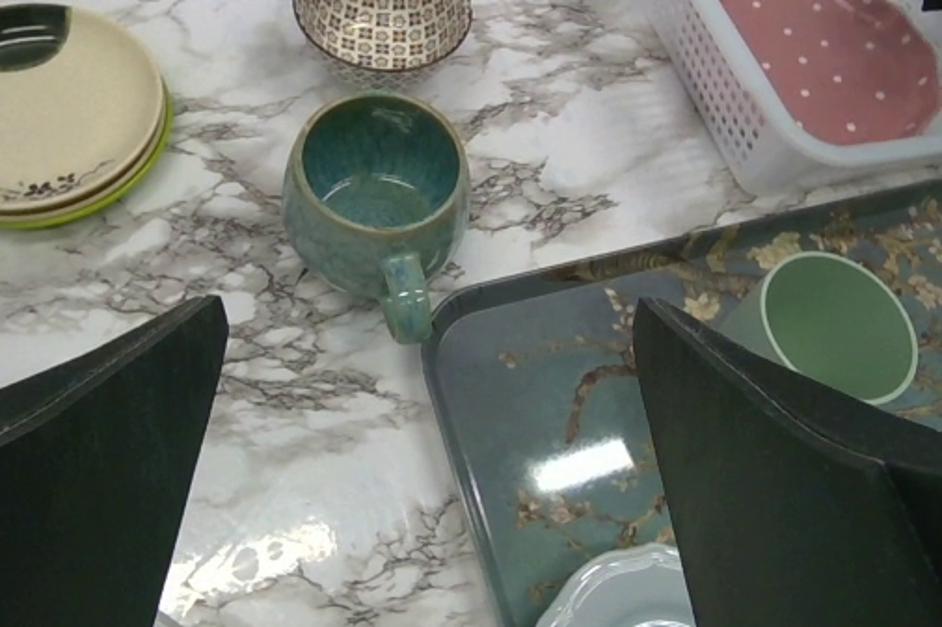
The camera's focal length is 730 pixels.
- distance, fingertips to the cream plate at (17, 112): 40.1 cm
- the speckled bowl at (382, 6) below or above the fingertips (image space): above
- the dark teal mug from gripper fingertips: 31.5 cm
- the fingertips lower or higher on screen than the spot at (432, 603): higher
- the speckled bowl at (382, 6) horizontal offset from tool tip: left: 4.9 cm
